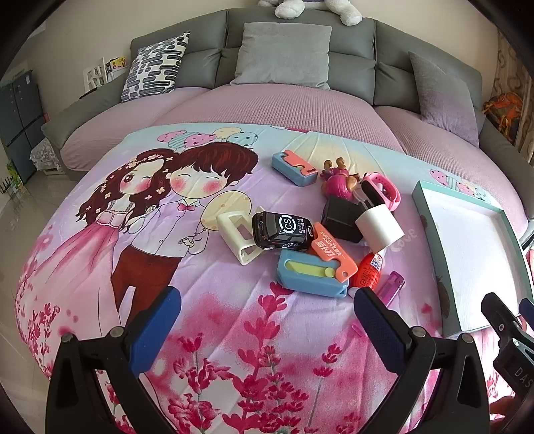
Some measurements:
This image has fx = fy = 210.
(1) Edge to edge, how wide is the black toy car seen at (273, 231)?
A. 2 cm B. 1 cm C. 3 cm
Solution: C
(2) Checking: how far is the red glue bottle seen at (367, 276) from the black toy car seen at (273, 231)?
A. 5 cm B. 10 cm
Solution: B
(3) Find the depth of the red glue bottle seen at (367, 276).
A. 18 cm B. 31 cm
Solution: A
